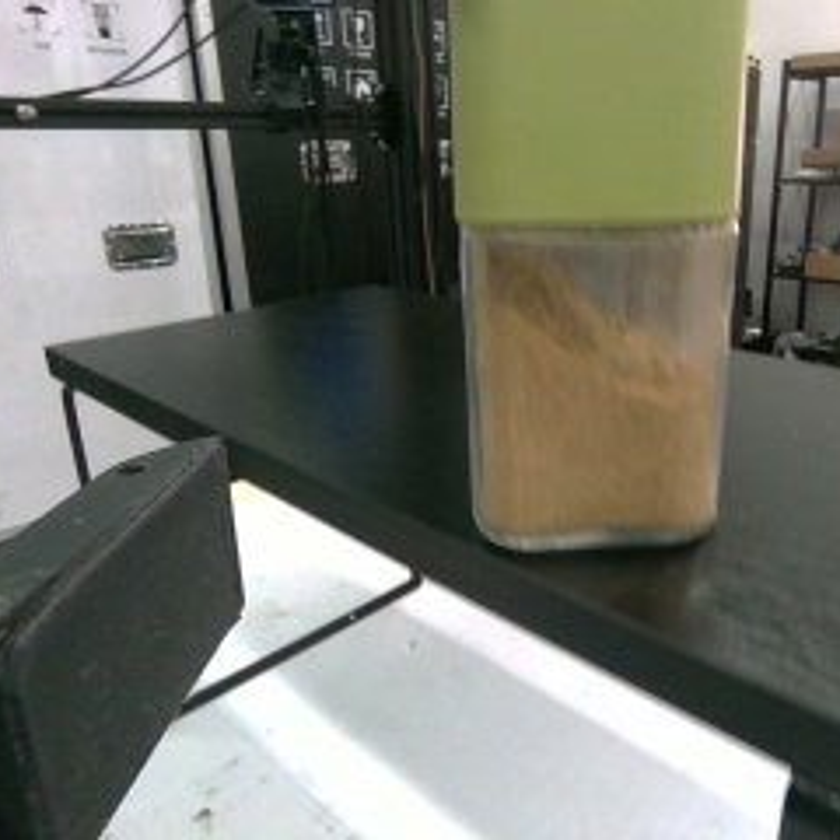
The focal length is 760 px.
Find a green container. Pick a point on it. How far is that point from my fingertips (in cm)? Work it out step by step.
Where the fingertips would meet: at (591, 462), depth ~ 11.2 cm
Green container: at (596, 85), depth ~ 14.1 cm
Ahead = object depth - fingertip depth = 14.1 - 11.2 = 2.9 cm
Right of the fingertips ~ 0.3 cm
Down from the fingertips ~ -6.8 cm
Straight-line distance = sqrt(ahead**2 + right**2 + down**2) = sqrt(2.9**2 + 0.3**2 + (-6.8)**2) = 7.4 cm
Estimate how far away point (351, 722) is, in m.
0.426
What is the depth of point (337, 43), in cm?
198.5
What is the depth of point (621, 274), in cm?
15.3
